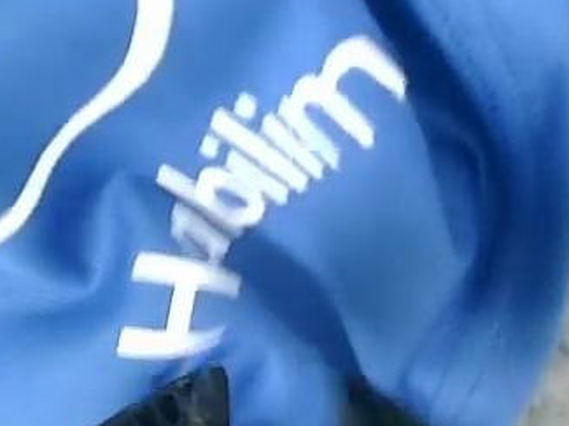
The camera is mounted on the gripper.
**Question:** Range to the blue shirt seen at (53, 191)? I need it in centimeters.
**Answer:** 13.6

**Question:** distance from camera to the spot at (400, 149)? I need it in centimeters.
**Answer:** 12.8

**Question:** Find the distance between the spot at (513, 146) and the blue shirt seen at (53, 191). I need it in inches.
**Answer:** 3.0

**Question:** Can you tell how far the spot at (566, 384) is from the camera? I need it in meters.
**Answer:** 0.168

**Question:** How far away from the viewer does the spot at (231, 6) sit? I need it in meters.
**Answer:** 0.123

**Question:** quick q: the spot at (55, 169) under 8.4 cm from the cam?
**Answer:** no

